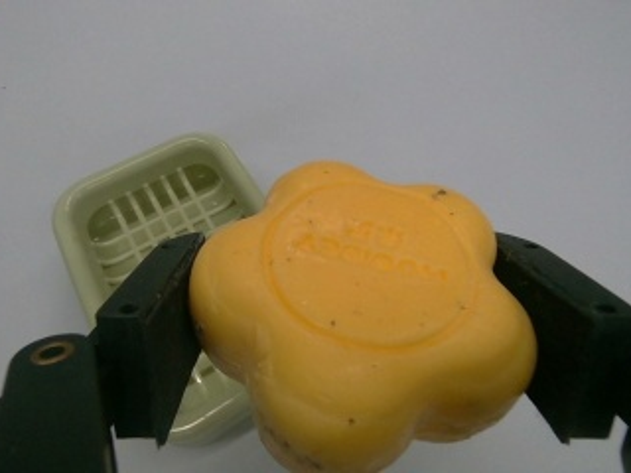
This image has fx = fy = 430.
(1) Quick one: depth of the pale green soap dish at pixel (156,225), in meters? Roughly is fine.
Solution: Approximately 0.20 meters
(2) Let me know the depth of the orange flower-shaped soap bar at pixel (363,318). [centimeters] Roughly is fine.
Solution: Approximately 7 centimeters
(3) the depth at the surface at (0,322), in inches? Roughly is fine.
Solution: Approximately 7 inches
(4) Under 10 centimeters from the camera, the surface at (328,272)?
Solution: Yes
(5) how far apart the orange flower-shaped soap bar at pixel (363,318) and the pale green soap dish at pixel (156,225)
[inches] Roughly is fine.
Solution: Approximately 6 inches
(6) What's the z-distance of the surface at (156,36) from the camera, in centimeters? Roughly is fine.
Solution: Approximately 28 centimeters
